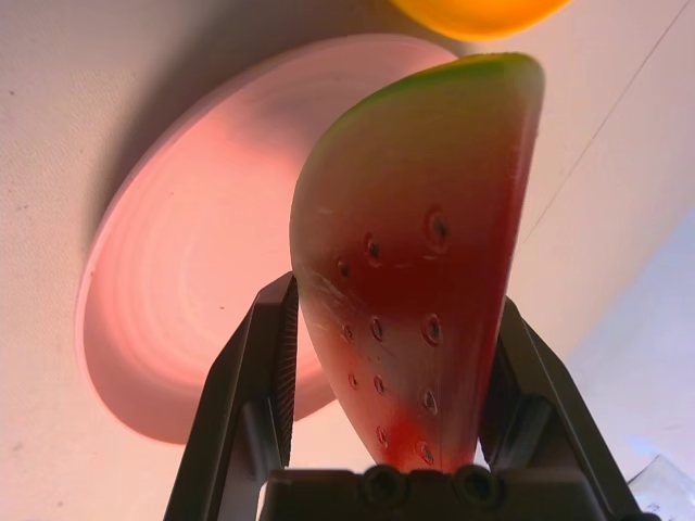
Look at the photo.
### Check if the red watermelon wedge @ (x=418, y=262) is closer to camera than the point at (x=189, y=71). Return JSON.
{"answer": true}

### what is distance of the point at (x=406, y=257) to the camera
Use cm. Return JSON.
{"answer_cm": 8.4}

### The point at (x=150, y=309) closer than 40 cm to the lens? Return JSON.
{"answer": true}

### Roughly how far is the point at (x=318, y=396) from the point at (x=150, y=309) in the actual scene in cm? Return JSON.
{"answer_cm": 12.0}

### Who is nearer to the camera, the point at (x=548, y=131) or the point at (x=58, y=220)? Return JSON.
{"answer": "point at (x=58, y=220)"}

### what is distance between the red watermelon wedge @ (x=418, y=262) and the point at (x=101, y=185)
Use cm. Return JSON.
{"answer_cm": 10.9}

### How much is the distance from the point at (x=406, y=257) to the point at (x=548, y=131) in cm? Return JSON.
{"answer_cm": 20.8}

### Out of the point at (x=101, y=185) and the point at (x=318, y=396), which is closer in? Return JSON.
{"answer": "point at (x=101, y=185)"}

